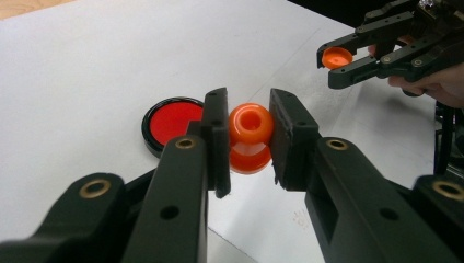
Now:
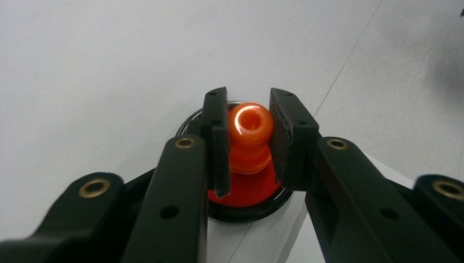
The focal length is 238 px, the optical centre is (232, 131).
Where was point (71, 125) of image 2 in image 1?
[81, 106]
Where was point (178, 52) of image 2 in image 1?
[155, 71]
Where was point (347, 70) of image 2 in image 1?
[265, 89]
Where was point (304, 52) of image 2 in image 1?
[238, 76]
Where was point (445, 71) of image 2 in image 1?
[330, 94]
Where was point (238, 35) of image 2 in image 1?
[196, 64]
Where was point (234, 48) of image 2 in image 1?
[192, 71]
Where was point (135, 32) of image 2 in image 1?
[128, 57]
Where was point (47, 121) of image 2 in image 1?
[65, 102]
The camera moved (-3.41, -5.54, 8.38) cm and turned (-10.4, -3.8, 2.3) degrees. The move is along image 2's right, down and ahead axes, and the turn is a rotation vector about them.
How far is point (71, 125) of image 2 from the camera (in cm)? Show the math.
Match in image 1: (81, 106)
Lens distortion: small
With the camera's turn undone = (81, 106) rotated by (10.4, 3.8, -2.3) degrees = (96, 69)
Disparity in y = 69 - 125 = -56 px
Pixels from centre = 69 - 131 = -62 px
Depth = (focal length * move down - pixels from centre * move ahead) / disparity = (238 * (-5.54) - (-62) * 8.38) / (-56) = (-1318.52 - (-519.56)) / (-56) = -798.96 / (-56) = 14.3 cm
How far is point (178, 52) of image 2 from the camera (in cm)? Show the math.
Match in image 1: (155, 71)
Lens distortion: small
With the camera's turn undone = (155, 71) rotated by (10.4, 3.8, -2.3) degrees = (165, 27)
Disparity in y = 27 - 52 = -25 px
Pixels from centre = 27 - 131 = -104 px
Depth = (focal length * move down - pixels from centre * move ahead) / disparity = (238 * (-5.54) - (-104) * 8.38) / (-25) = (-1318.52 - (-871.52)) / (-25) = -447 / (-25) = 17.9 cm
